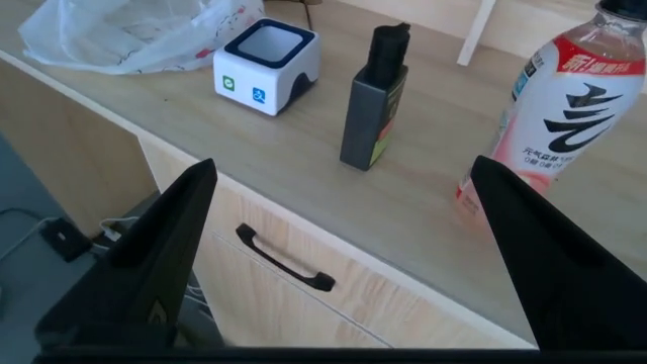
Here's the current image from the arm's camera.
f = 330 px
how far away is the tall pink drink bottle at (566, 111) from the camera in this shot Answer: It's roughly 20.4 centimetres from the lens.
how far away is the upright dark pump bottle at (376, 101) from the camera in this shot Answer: It's roughly 28.7 centimetres from the lens.
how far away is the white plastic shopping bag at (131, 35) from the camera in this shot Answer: It's roughly 50.6 centimetres from the lens.
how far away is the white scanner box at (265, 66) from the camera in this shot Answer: It's roughly 37.7 centimetres from the lens.
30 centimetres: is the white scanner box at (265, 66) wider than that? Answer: no
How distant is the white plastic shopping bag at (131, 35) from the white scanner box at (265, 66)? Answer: They're about 28.1 centimetres apart.
